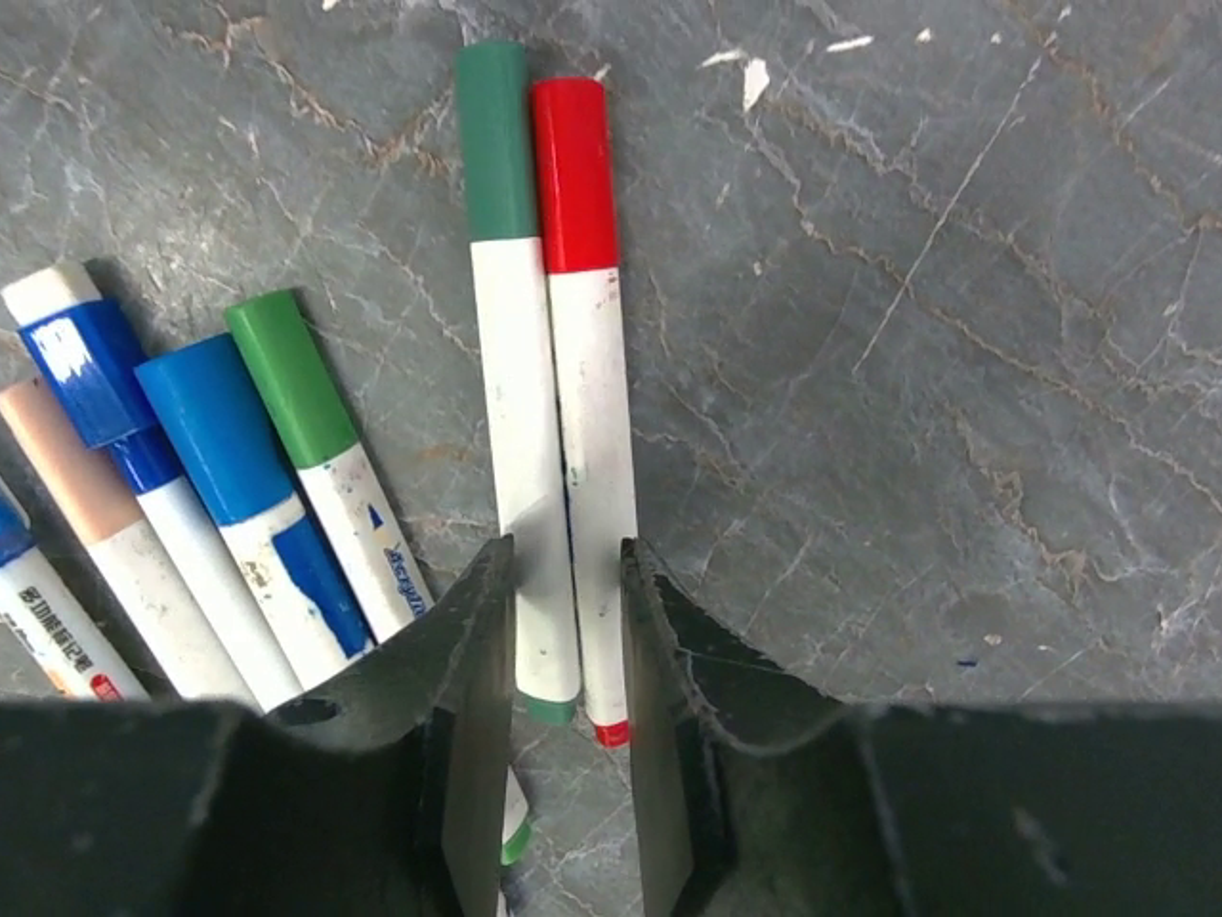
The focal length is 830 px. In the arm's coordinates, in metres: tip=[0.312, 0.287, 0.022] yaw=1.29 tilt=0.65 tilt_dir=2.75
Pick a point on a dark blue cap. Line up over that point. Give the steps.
Dark blue cap: pixel (197, 381)
Where the gripper would land: (567, 546)
Offset right in the picture ≈ -0.061 m
Offset up in the picture ≈ 0.032 m
Picture right, in the arm's axes = (cos(yaw), sin(yaw)) = (cos(1.29), sin(1.29)) = (0.277, 0.961)
Picture up, in the arm's axes = (-sin(yaw), cos(yaw)) = (-0.961, 0.277)
Move = offset right × picture right + offset up × picture up = -0.061 × (0.277, 0.961) + 0.032 × (-0.961, 0.277) = (-0.048, -0.050) m
Target = tip + move = (0.312, 0.287) + (-0.048, -0.050) = (0.264, 0.237) m
Length of the move = √((-0.048)² + (-0.050)²) = 0.069 m
Already lined up (within 0.02 m)? 0.069 ≥ 0.02, so no
